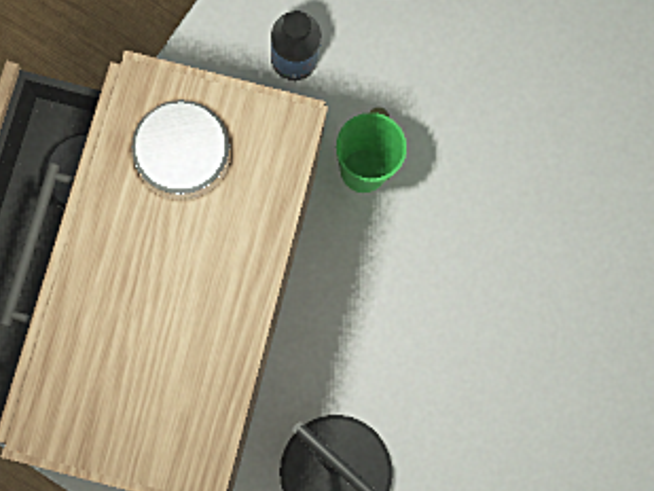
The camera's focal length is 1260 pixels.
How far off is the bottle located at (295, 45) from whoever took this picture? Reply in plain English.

The camera is separated from the bottle located at (295, 45) by 1.35 m.

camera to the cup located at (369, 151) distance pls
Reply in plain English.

From the lens, the cup located at (369, 151) is about 1.43 m away.

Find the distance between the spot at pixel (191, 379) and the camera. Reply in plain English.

Along the camera's viewing axis, the spot at pixel (191, 379) is 1.10 m out.

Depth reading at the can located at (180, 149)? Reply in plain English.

The distance between the lens and the can located at (180, 149) is 1.10 m.

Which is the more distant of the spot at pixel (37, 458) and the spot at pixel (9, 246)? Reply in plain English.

Between the spot at pixel (37, 458) and the spot at pixel (9, 246), the one lying at greater depth is the spot at pixel (9, 246).

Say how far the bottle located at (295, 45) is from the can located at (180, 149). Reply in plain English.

The estimated distance from the can located at (180, 149) to the bottle located at (295, 45) is 0.30 m.

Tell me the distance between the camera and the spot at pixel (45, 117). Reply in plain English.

The spot at pixel (45, 117) sits 1.32 m from the camera.

